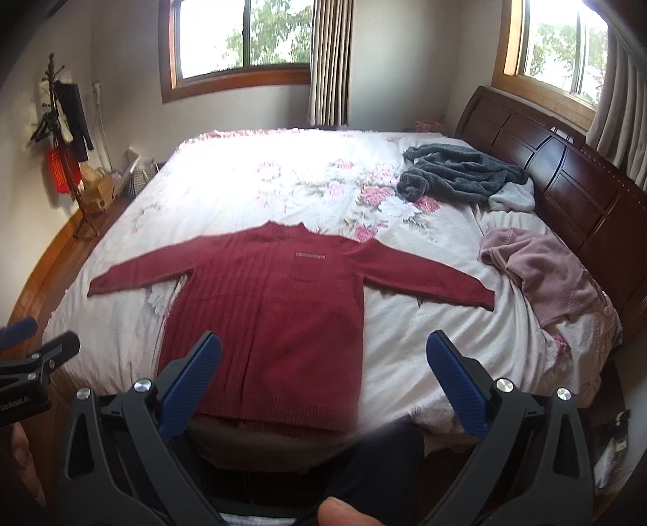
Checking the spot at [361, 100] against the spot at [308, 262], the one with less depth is the spot at [308, 262].
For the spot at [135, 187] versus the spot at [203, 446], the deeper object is the spot at [135, 187].
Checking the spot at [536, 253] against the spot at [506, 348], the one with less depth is the spot at [506, 348].
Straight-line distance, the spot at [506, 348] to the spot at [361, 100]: 200.3 centimeters.
